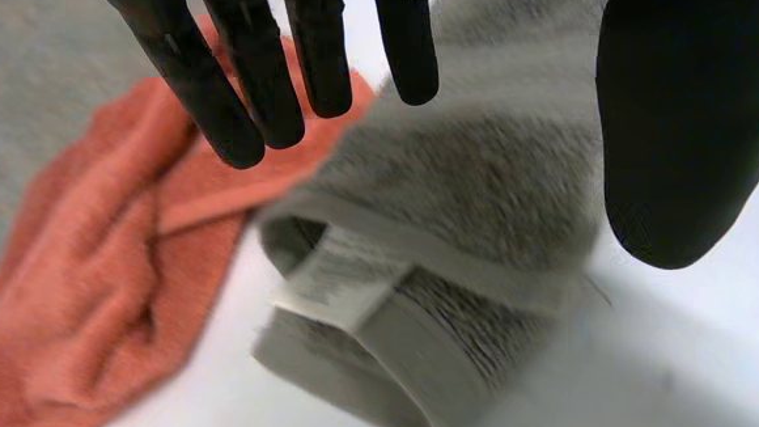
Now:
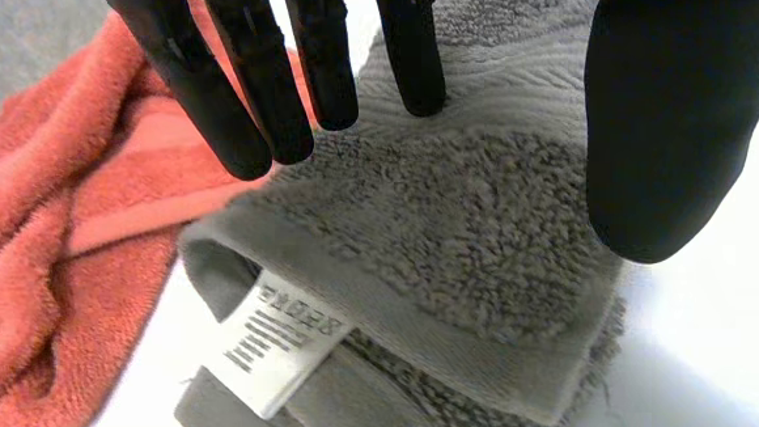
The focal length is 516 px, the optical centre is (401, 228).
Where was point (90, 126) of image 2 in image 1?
[169, 131]
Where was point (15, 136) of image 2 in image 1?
[106, 141]
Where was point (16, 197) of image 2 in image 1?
[116, 189]
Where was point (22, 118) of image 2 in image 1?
[111, 126]
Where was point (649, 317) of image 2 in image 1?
[610, 257]
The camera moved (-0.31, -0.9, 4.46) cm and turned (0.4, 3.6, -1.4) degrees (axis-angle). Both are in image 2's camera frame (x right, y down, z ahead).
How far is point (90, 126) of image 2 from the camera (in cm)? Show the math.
Same point in image 1: (169, 131)
Lens distortion: small
Corrected for the turn = (169, 131) rotated by (-0.4, -3.6, 1.4) degrees = (132, 126)
Parallax in x = 132 - 90 = 42 px
Pixels from centre = 132 - 401 = -269 px
Depth = (focal length * move right - pixels from centre * move ahead) / parallax = (516 * (-0.31) - (-269) * 4.46) / 42 = (-159.96 - (-1199.74)) / 42 = 1039.78 / 42 = 24.8 cm
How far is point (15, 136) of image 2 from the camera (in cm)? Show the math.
Same point in image 1: (106, 141)
Lens distortion: small
Corrected for the turn = (106, 141) rotated by (-0.4, -3.6, 1.4) degrees = (64, 134)
Parallax in x = 64 - 15 = 49 px
Pixels from centre = 64 - 401 = -337 px
Depth = (focal length * move right - pixels from centre * move ahead) / parallax = (516 * (-0.31) - (-337) * 4.46) / 49 = (-159.96 - (-1503.02)) / 49 = 1343.06 / 49 = 27.4 cm
